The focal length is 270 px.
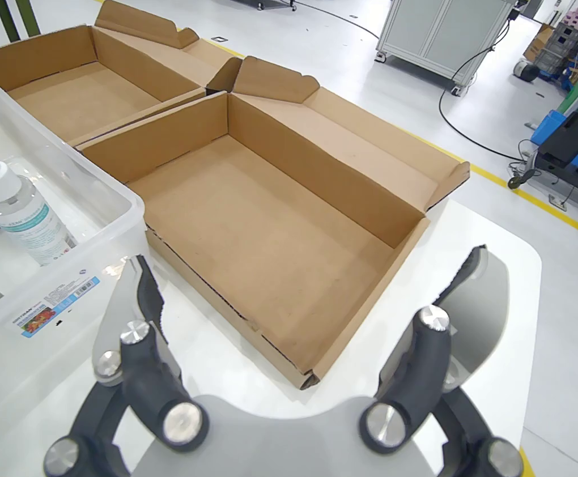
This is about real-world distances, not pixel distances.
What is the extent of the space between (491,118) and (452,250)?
265.7 centimetres

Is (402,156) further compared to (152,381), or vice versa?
(402,156)

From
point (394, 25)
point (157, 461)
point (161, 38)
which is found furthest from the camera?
point (394, 25)

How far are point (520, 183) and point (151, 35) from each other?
79.37 inches

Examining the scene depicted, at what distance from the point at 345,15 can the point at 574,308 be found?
4.380 metres

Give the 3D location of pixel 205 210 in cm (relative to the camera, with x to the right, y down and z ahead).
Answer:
(-10.8, -3.4, 34.4)

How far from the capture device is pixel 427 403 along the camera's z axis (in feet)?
0.213

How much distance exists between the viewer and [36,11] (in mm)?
2208

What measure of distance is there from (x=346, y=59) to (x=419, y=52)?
0.668 meters

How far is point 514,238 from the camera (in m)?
0.402

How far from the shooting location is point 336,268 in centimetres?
32.3

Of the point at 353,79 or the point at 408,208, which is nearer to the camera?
the point at 408,208

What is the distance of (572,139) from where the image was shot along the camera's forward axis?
1439 millimetres

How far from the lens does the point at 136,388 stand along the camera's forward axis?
0.226 ft

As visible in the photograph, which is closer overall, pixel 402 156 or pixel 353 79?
pixel 402 156

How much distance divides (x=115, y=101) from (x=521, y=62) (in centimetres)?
481.2

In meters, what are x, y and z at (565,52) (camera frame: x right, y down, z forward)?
(3.683, -2.486, 3.149)

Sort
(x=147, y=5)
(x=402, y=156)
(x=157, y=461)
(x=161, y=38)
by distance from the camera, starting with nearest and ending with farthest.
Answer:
(x=157, y=461) → (x=402, y=156) → (x=161, y=38) → (x=147, y=5)

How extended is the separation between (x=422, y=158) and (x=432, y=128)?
1.798 meters

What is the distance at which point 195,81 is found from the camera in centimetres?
40.0

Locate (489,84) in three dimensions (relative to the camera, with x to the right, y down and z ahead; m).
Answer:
(2.209, -1.705, 2.805)

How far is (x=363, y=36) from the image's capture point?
316.3cm

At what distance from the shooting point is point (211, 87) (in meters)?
0.395
